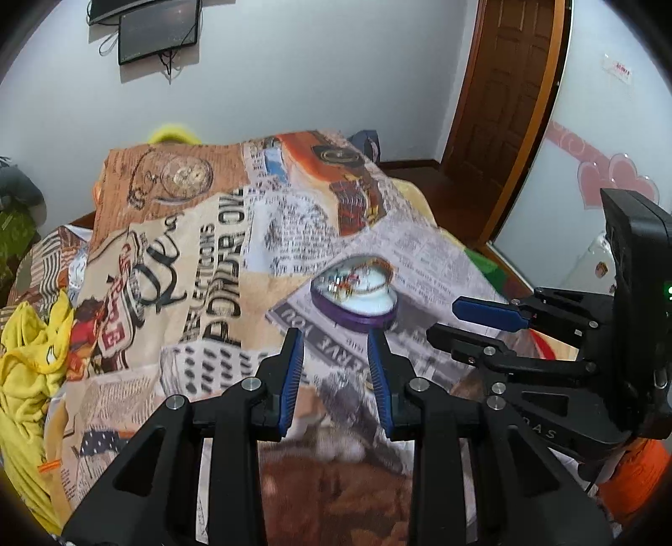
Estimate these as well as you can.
Of point (513, 229) and point (500, 272), the camera is farther from point (513, 229).
The distance separating point (513, 229) and point (322, 378) is roughly 50.4 inches.
The depth of point (263, 258) is 12.8 inches.
Between point (322, 378) and point (474, 266), the more distant from the lens is point (474, 266).
Point (132, 205) appears at a camera distance of 16.2 inches.
The vector from point (474, 266) to point (424, 258) has a length of 3.8 inches.
From the lens, point (424, 258) is about 14.7 inches away.
